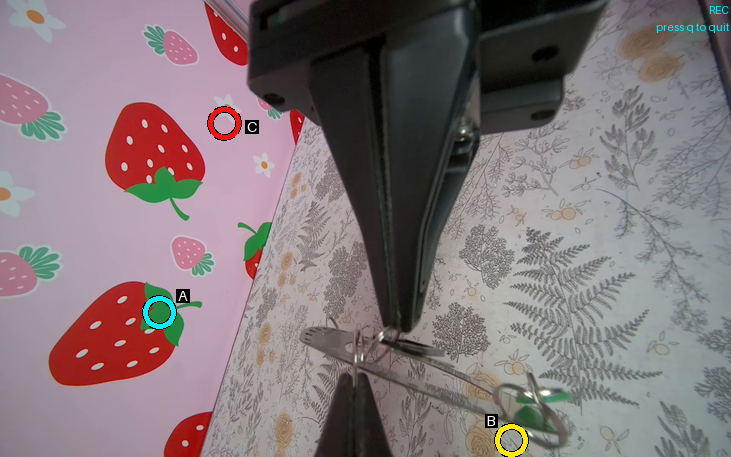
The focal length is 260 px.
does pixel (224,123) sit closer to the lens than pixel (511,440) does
no
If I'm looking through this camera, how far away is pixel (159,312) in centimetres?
around 52.1 centimetres
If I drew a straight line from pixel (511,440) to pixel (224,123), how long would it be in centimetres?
around 75.9 centimetres
